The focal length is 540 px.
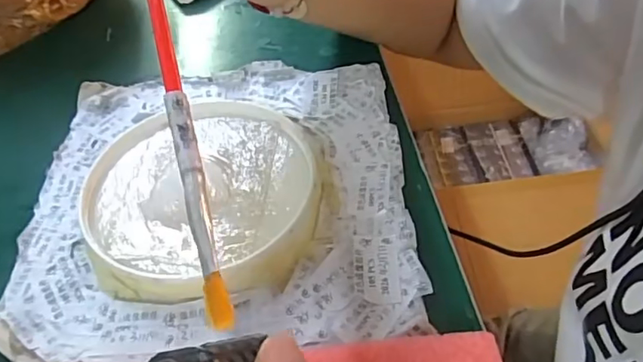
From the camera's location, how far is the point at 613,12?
0.286m

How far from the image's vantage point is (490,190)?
2.583 feet

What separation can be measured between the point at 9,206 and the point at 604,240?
365mm

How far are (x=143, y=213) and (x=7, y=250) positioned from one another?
0.074m

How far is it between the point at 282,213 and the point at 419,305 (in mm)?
79

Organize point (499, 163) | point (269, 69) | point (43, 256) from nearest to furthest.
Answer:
point (43, 256), point (269, 69), point (499, 163)

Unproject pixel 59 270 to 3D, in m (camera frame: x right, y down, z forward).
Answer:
(-0.128, 0.044, 0.263)

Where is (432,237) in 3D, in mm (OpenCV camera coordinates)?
(54, 28, 260)

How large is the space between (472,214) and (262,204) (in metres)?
0.558

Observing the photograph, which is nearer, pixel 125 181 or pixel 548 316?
pixel 125 181

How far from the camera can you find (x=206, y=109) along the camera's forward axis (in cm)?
31.6

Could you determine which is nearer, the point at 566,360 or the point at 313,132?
the point at 313,132

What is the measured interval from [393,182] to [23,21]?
0.299 m

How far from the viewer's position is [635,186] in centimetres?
32.5

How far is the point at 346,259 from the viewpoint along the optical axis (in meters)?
0.254

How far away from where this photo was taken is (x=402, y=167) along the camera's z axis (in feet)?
0.959

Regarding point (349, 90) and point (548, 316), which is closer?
point (349, 90)

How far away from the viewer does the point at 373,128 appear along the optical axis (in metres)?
0.313

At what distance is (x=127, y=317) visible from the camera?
24.3cm

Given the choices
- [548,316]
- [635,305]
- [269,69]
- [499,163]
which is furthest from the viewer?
[499,163]

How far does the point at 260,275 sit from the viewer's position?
24.5 centimetres

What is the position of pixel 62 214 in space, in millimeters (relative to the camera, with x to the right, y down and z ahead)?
(-139, 18, 287)
